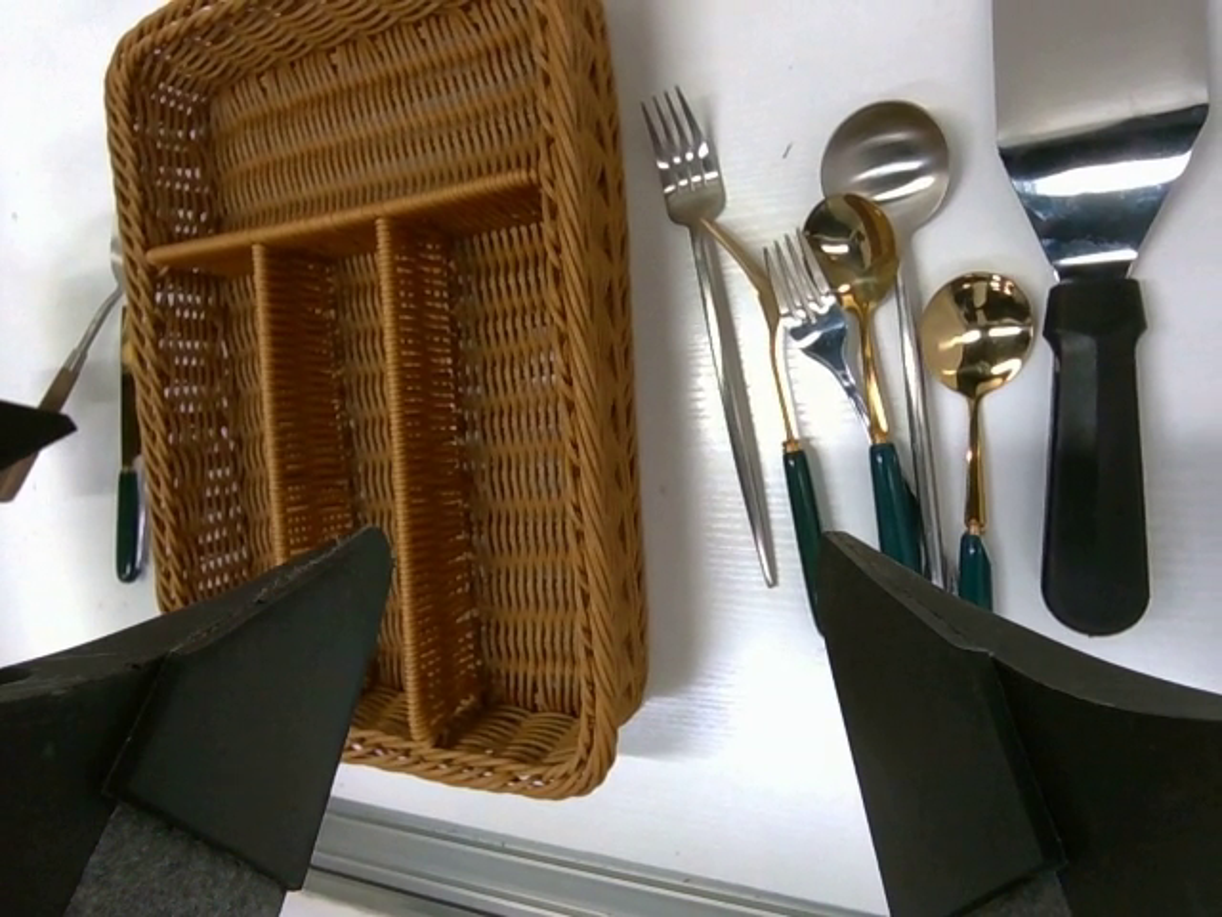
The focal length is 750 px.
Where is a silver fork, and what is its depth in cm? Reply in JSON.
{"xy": [816, 319], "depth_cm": 31.5}
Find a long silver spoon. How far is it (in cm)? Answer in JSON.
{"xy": [888, 153], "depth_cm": 28.5}
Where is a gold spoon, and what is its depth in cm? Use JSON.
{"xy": [978, 325], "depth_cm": 28.0}
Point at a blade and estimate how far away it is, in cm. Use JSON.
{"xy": [1100, 77], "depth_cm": 26.6}
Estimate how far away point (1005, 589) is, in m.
0.30
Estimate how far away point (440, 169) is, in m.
0.39
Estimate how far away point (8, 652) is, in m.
0.63
